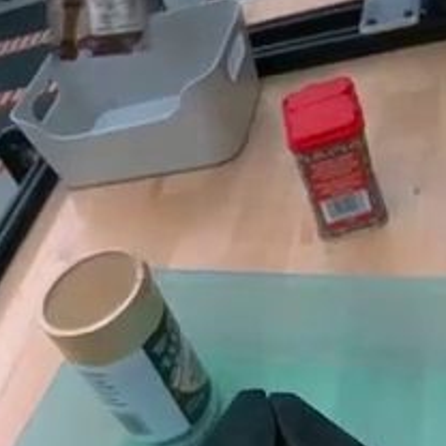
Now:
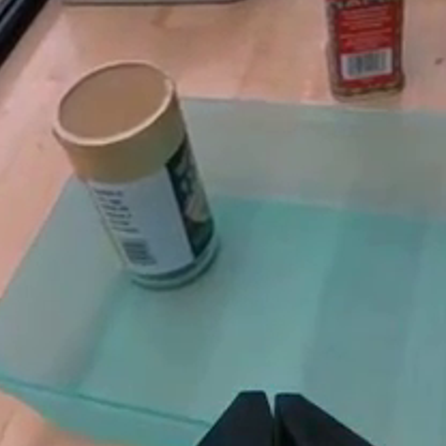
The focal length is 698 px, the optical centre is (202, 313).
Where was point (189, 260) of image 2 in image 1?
[186, 427]
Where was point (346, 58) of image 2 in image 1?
[325, 204]
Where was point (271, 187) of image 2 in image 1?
[268, 337]
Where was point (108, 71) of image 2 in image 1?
[85, 263]
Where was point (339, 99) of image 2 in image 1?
[328, 241]
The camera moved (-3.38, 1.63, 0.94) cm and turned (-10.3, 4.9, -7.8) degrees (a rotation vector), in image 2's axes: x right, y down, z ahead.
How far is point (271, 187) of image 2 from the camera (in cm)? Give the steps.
Same point in image 1: (268, 337)
Lens distortion: small
Without the rotation = (268, 337) rotated by (10.3, -4.9, 7.8) degrees = (213, 216)
Shift in x = 213 - 271 = -58 px
Pixels from centre = 213 - 202 = 11 px
Depth = (focal length * move right - pixels from centre * move ahead) / shift = (698 * (-3.38) - 11 * 0.94) / (-58) = (-2359.24 - 10.34) / (-58) = -2369.58 / (-58) = 40.9 cm
